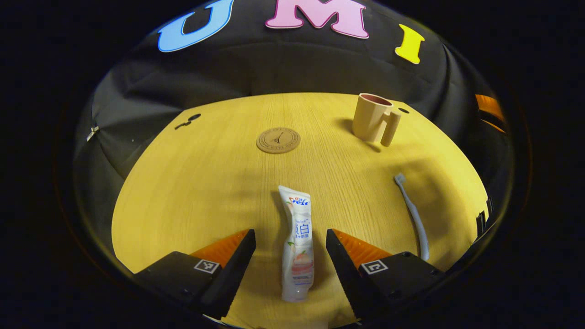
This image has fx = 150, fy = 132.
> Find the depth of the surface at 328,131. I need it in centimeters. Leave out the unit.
31.5
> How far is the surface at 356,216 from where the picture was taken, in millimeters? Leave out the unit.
176
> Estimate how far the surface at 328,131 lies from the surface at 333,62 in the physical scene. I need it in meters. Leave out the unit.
0.342
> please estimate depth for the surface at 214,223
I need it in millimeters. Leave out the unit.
173
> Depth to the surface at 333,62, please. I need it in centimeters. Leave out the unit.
37.6
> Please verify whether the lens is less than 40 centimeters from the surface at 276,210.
yep
